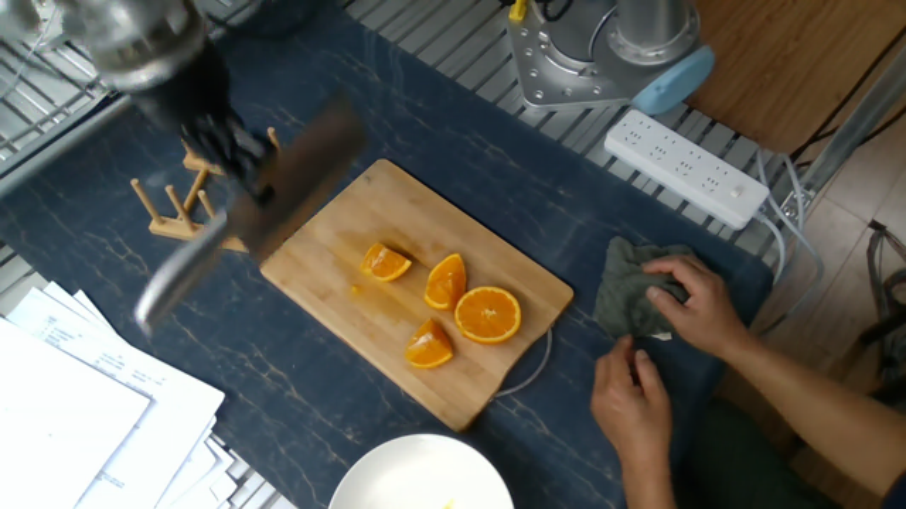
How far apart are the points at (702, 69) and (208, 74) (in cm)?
65.0
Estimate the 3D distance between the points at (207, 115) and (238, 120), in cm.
2.4
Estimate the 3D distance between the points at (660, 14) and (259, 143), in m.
0.492
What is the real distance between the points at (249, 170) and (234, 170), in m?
0.036
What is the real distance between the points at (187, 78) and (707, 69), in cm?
68.1
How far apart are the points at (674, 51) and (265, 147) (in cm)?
54.4
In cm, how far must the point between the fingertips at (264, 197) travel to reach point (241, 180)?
4.5
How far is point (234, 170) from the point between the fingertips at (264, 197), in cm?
5.7
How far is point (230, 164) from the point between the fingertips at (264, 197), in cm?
6.7
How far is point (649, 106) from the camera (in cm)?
87.9
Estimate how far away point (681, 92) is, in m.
0.896
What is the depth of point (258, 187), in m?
0.592
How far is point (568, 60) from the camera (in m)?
1.000
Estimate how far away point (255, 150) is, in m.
0.517
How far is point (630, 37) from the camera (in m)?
0.804
